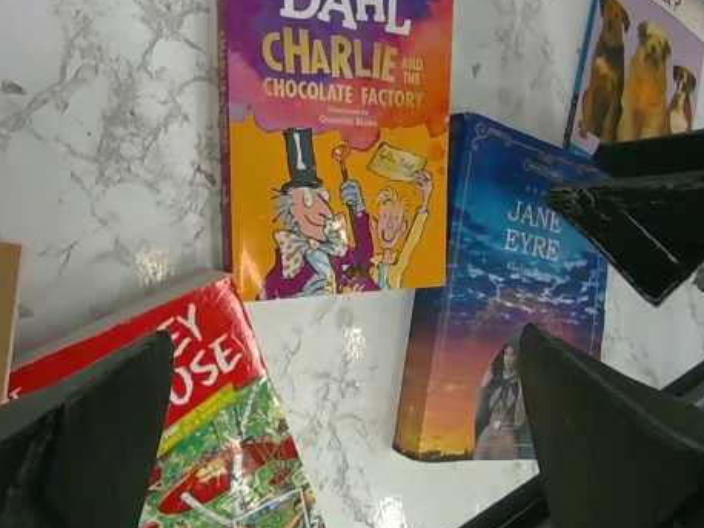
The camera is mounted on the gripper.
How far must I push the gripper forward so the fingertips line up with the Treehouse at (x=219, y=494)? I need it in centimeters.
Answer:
1.6 cm.
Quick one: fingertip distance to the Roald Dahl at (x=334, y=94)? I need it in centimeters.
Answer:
19.2 cm, roughly.
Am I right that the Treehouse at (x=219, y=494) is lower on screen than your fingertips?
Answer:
Yes.
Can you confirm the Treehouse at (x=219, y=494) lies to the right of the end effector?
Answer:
No.
